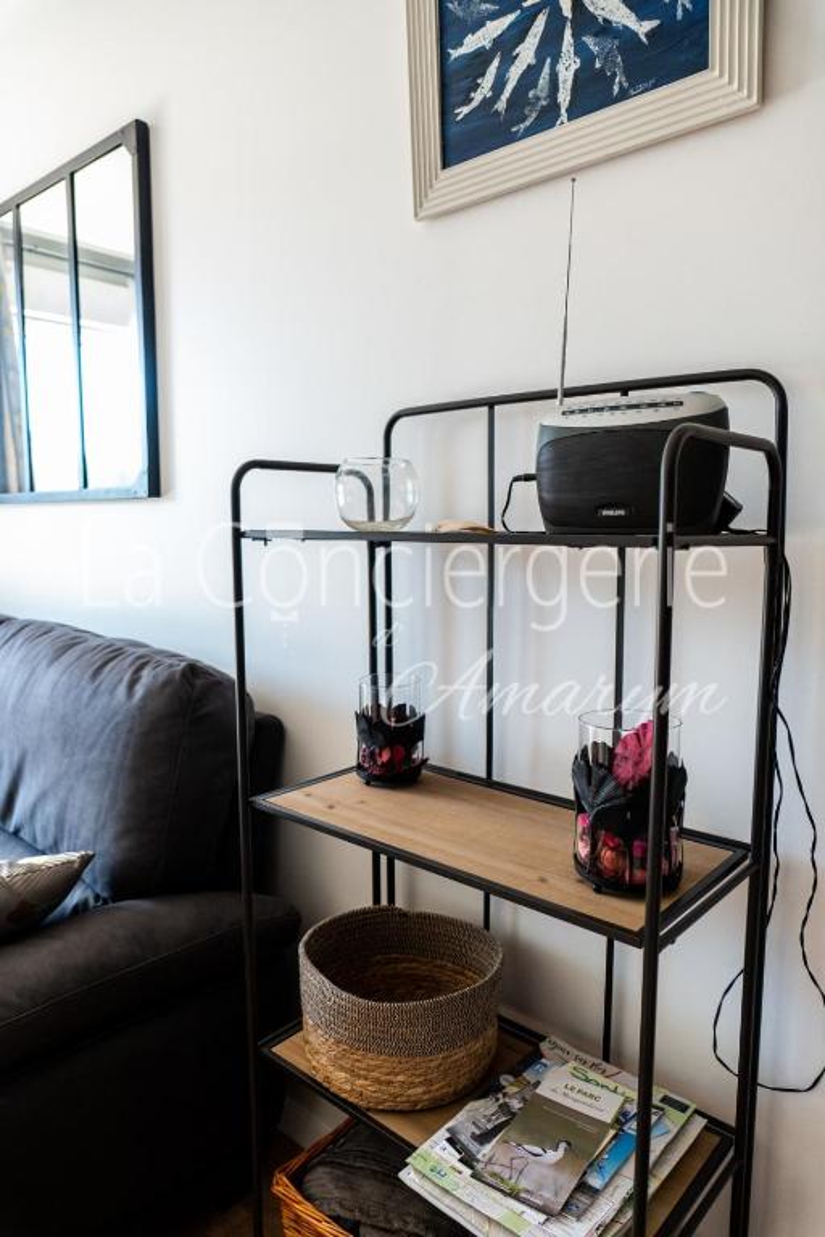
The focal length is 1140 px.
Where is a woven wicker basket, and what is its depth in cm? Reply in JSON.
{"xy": [400, 1005], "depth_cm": 136.7}
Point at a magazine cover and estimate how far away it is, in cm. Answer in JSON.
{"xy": [555, 1137], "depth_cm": 130.9}
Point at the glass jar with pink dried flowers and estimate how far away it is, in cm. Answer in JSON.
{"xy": [624, 801], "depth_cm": 117.5}
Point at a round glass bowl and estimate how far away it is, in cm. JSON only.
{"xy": [376, 493], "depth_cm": 147.0}
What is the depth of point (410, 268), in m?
1.634
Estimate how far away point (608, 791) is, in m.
1.185
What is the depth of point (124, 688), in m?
1.773
